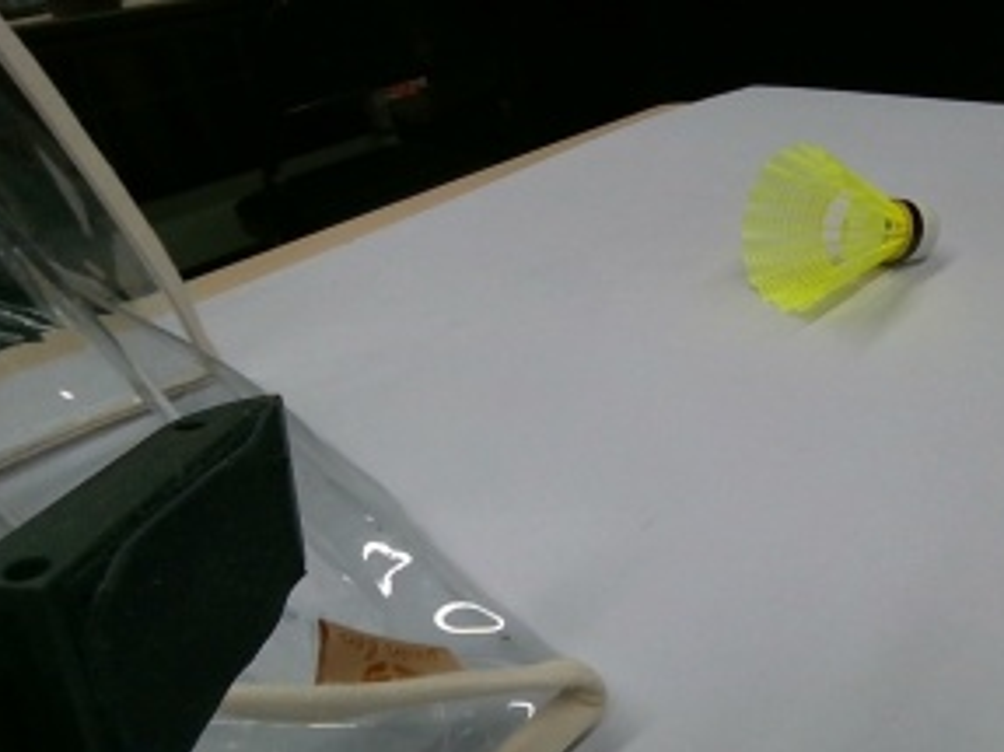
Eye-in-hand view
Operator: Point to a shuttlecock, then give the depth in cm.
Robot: (x=827, y=229), 32.6 cm
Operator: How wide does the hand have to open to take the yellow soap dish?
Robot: No yellow soap dish in this image
